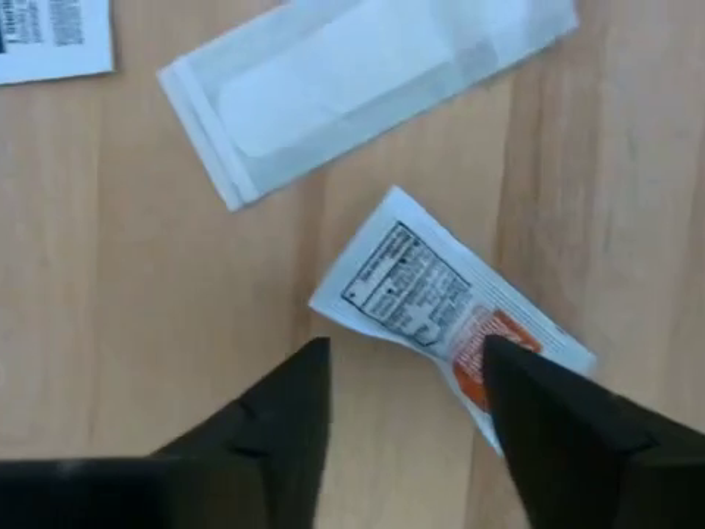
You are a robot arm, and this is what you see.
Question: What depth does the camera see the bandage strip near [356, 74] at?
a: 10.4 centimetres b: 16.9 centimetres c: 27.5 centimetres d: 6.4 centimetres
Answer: a: 10.4 centimetres

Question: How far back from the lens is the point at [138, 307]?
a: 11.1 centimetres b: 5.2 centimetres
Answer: a: 11.1 centimetres

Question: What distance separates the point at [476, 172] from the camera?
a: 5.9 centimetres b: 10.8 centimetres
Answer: b: 10.8 centimetres

